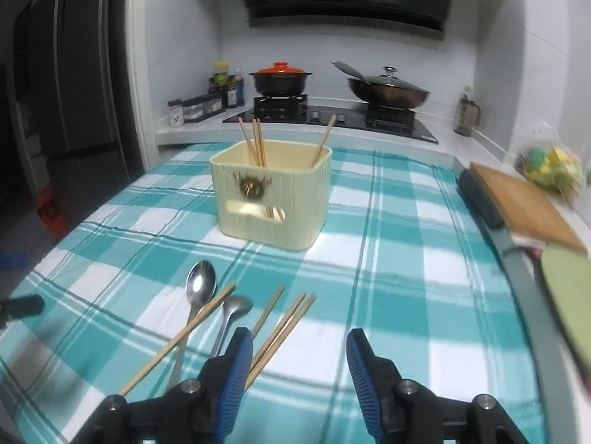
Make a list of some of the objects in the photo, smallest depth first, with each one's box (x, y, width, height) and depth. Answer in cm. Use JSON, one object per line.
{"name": "metal spoon", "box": [210, 296, 42, 61], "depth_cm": 29.5}
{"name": "wooden chopstick", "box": [119, 282, 117, 114], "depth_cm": 30.6}
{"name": "metal spoon", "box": [167, 260, 49, 130], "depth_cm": 32.1}
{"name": "seasoning jar", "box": [168, 100, 16, 27], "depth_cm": 82.1}
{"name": "black gas stove", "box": [223, 95, 215, 49], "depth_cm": 84.3}
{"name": "seasoning jar", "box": [181, 96, 23, 26], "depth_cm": 88.0}

